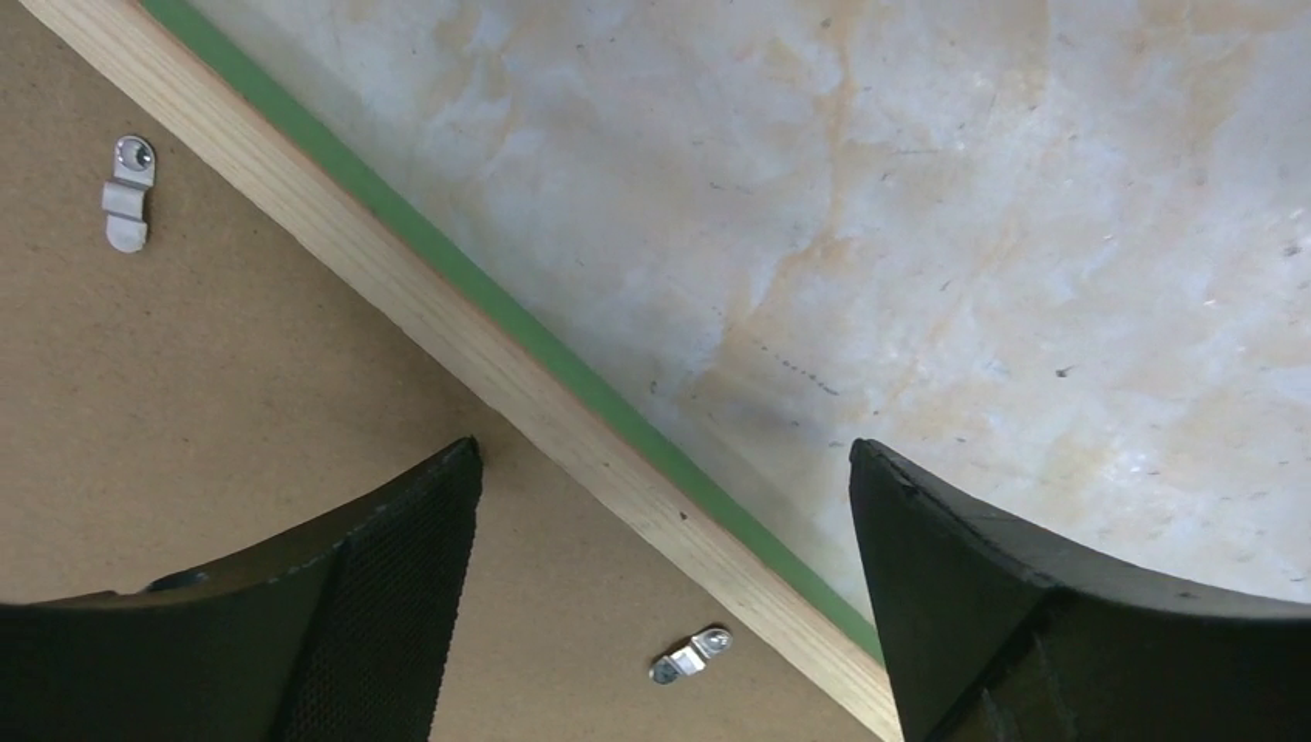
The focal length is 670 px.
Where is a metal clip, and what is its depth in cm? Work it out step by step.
Location: (129, 184)
Endpoints: (119, 250), (135, 137)
Size in pixels = sqrt((135 - 119)**2 + (250 - 137)**2) = 114 px
Actual size ~ 2.4 cm
Depth = focal length * actual size / size in pixels = 670 * 2.4 / 114 = 14.1 cm
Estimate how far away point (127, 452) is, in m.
0.160
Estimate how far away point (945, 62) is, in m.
0.137
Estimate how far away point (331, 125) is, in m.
0.142
